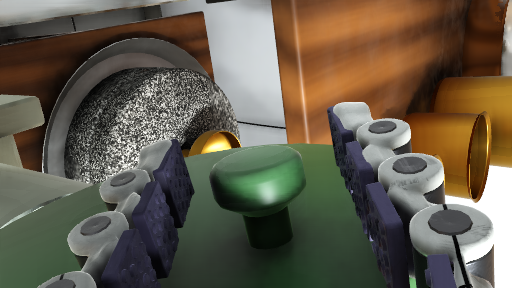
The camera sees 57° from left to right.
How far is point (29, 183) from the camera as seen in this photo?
31.0 centimetres

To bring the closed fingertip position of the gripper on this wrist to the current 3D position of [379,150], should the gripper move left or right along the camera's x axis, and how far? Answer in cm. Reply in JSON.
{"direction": "right", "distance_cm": 3.2}

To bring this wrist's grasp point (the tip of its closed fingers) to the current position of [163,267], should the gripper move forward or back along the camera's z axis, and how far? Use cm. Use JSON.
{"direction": "back", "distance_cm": 2.1}

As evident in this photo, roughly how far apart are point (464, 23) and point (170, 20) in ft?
1.855

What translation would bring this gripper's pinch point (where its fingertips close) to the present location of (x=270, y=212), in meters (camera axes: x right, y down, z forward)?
(0.004, 0.012, 0.002)

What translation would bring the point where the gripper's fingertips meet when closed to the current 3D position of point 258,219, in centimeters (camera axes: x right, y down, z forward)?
(0.0, 1.5, 0.5)

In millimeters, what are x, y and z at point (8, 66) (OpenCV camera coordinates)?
(-381, -119, 722)

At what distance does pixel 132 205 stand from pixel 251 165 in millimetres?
41

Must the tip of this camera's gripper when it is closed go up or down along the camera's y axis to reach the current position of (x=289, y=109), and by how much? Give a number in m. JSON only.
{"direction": "up", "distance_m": 0.037}

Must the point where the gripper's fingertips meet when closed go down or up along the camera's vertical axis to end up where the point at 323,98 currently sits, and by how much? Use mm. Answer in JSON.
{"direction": "up", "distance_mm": 47}

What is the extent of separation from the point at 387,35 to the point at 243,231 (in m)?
0.355

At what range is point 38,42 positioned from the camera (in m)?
0.756

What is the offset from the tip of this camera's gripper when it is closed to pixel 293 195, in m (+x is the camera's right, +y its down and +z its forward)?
(0.011, 0.006, -0.001)

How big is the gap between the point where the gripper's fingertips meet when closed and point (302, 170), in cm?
1.5

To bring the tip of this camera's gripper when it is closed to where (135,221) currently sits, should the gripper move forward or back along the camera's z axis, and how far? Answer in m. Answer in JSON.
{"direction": "back", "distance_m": 0.027}

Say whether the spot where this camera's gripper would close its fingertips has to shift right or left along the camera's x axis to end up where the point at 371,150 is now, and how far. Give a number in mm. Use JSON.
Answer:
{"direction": "right", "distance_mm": 30}

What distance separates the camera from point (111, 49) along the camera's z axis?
2.751 ft

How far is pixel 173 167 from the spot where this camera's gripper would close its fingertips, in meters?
0.028

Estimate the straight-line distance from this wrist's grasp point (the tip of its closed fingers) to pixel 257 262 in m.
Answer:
0.028

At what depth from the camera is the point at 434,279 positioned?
0.078 metres
